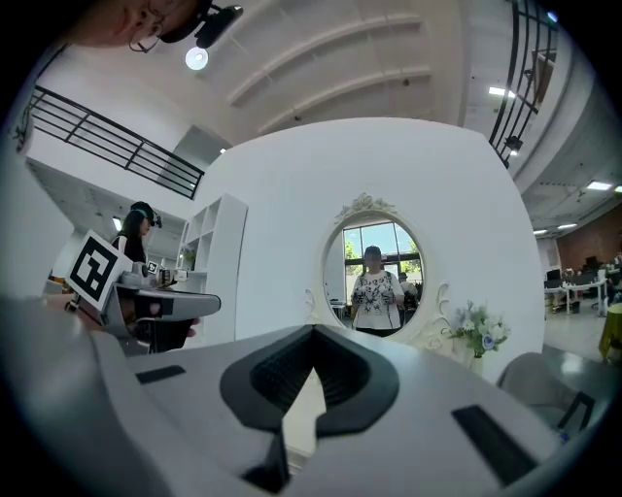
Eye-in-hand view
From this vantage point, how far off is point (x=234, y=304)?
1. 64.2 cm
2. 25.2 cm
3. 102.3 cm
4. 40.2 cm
3
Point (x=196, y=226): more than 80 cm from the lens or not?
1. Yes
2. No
1
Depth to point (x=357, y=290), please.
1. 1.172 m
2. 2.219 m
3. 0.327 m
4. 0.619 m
4
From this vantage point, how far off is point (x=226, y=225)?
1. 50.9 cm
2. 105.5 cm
2
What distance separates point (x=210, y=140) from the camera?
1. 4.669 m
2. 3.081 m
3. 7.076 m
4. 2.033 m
2
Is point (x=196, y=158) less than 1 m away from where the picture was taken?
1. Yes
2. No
2
